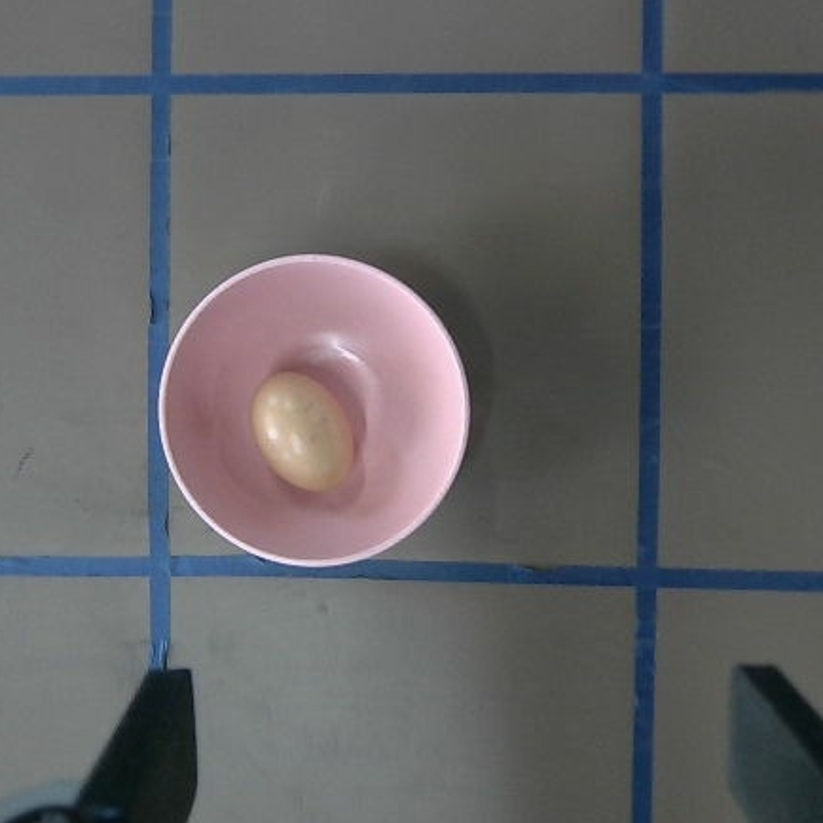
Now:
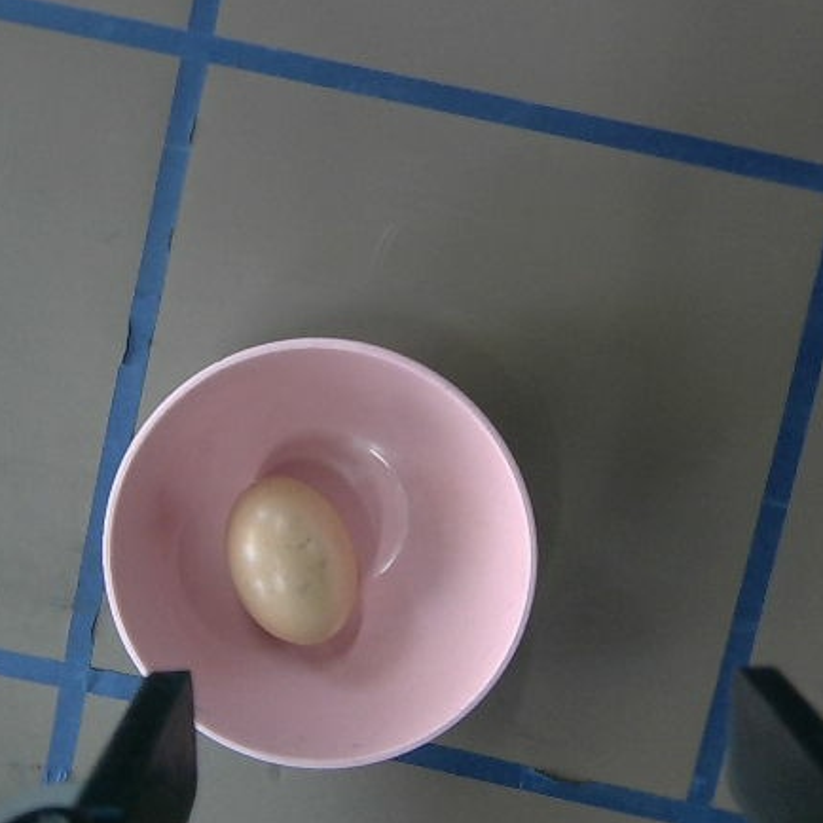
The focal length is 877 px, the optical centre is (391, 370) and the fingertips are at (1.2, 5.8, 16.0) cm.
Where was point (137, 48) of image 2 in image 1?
[118, 95]
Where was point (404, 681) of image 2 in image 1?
[398, 501]
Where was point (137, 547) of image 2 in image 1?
[187, 444]
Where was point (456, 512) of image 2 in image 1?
[414, 376]
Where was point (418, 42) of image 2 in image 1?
[318, 48]
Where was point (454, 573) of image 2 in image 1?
[422, 421]
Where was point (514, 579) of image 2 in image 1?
[457, 403]
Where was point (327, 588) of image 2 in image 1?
[331, 440]
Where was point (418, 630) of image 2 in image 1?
[403, 470]
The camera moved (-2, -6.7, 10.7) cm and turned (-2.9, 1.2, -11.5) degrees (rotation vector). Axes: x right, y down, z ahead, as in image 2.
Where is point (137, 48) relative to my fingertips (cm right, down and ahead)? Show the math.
Match in image 1: (118, 95)
Lens distortion: small
Corrected for the turn = (118, 95) rotated by (2.9, -1.2, 11.5) degrees = (159, -9)
Disparity in y = -9 − 48 = -57 px
Pixels from centre = -9 − 370 = -379 px
Depth = (focal length × move down − pixels from centre × move ahead) / disparity = (877 × (-6.7) − (-379) × 10.7) / (-57) = (-5875.9 − (-4055.3)) / (-57) = -1820.6 / (-57) = 31.9 cm
Right of the camera = (x − centre x) × depth / focal length = (137 − 391) × 31.9 / 877 = -9.2 cm
Down from the camera = (y − centre y) × depth / focal length = (48 − 370) × 31.9 / 877 = -11.7 cm
From the fingertips = (right, down, depth) − fingertips = (-9.2, -11.7, 31.9) − (1.2, 5.8, 16.0) = (-10.4, -17.5, 15.9) cm
Between the fingers? no
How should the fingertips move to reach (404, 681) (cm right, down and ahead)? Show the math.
Match in image 1: (398, 501)
Lens distortion: small
Corrected for the turn = (398, 501) rotated by (2.9, -1.2, 11.5) degrees = (358, 453)
Disparity in y = 453 − 681 = -228 px
Pixels from centre = 453 − 370 = 83 px
Depth = (focal length × move down − pixels from centre × move ahead) / disparity = (877 × (-6.7) − 83 × 10.7) / (-228) = (-5875.9 − 888.1) / (-228) = -6764 / (-228) = 29.7 cm
Right of the camera = (x − centre x) × depth / focal length = (404 − 391) × 29.7 / 877 = 0.4 cm
Down from the camera = (y − centre y) × depth / focal length = (681 − 370) × 29.7 / 877 = 10.5 cm
From the fingertips = (right, down, depth) − fingertips = (0.4, 10.5, 29.7) − (1.2, 5.8, 16.0) = (-0.8, 4.7, 13.7) cm
Between the fingers? no
